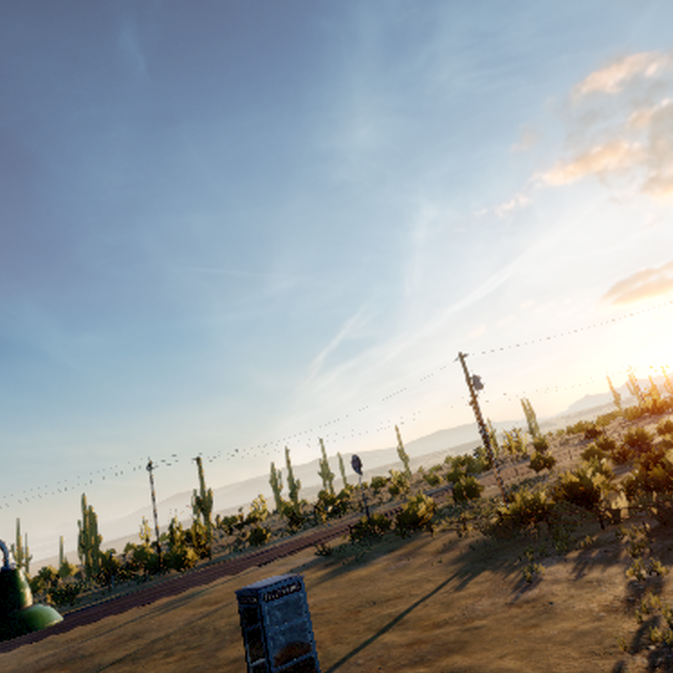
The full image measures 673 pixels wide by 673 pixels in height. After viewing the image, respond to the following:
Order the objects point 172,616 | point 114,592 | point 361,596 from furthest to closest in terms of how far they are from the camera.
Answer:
point 114,592 → point 172,616 → point 361,596

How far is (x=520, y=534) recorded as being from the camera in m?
26.3

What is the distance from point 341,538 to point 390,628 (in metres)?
21.1

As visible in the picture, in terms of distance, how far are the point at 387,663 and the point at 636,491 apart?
66.9 ft

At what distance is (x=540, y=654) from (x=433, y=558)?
521 inches

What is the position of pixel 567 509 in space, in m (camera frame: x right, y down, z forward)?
(10.86, 7.89, 28.71)

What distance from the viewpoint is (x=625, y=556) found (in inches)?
745

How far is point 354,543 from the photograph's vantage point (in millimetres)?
36510

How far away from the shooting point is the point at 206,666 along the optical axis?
18.7 meters

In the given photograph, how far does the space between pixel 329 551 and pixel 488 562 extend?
13.0 m

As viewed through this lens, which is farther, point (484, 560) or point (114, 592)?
point (114, 592)

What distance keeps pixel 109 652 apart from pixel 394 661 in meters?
14.3

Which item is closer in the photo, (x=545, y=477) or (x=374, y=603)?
(x=374, y=603)

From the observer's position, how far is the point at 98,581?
5356cm

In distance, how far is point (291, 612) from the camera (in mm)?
11804

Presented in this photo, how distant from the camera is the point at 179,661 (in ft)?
66.1

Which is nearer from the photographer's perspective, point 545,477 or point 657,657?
point 657,657

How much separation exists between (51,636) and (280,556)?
42.6 feet

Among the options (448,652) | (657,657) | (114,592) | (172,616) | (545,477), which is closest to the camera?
(657,657)

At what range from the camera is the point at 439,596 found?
19.8 metres

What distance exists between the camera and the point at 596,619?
1426 centimetres

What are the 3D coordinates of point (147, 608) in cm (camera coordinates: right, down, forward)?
(-963, 1349, 3158)

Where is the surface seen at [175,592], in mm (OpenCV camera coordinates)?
(-8807, 13671, 33947)
